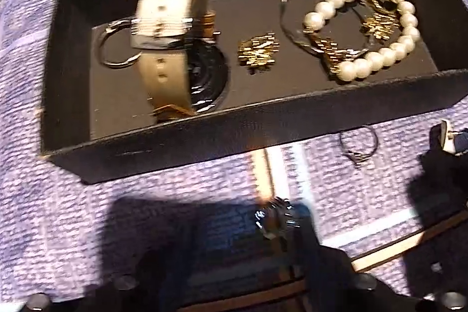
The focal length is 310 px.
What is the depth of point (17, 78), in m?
0.14
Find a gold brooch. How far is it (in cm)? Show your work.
Location: (257, 52)
Endpoints: (238, 61), (279, 46)
Apparent size = √((279 − 238)² + (61 − 46)²) = 44 px
Physical size ≈ 2.1 cm
Depth = focal length × physical size / apparent size = 310 × 2.1 / 44 = 14.8 cm
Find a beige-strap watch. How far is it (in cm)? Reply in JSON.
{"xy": [167, 29], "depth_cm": 9.0}
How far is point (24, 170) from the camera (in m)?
0.12
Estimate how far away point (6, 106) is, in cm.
13.2
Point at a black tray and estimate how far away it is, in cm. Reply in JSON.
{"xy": [247, 135], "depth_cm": 11.6}
